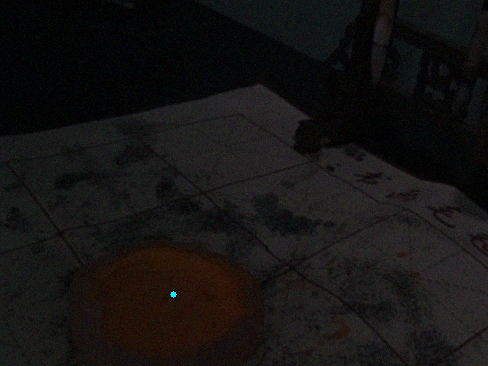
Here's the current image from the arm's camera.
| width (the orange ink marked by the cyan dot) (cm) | 7 |
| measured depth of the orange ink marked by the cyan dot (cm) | 29 |
